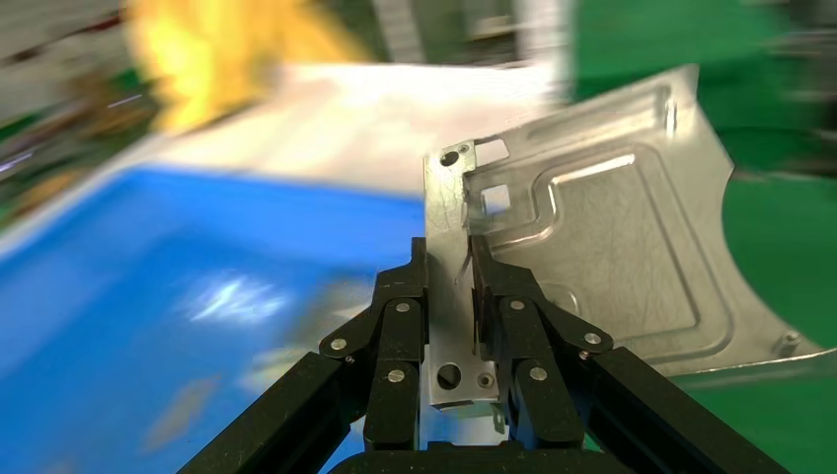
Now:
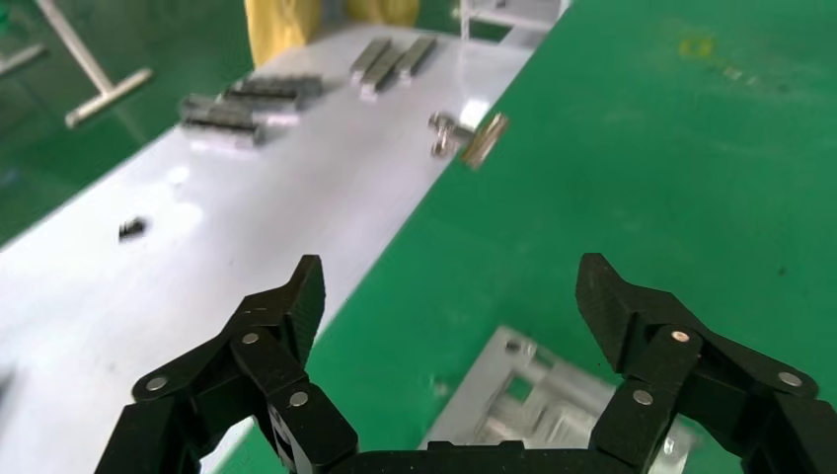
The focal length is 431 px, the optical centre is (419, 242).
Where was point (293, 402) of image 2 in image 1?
on the gripper
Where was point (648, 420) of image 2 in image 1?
on the gripper
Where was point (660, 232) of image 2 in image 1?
out of view
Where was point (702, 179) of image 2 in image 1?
out of view
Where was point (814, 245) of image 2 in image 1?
out of view
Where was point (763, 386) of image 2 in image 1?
on the gripper
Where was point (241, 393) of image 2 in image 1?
on the gripper
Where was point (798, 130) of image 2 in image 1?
out of view
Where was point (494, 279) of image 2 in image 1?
out of view
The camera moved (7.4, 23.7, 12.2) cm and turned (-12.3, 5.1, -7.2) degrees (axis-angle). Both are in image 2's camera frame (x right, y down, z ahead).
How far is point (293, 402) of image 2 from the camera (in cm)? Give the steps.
In image 1: it moves with the camera, so can't triangulate
Depth by eye ≈ 8.9 cm
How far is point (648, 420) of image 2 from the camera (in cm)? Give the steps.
In image 1: it moves with the camera, so can't triangulate
Depth by eye ≈ 8.2 cm
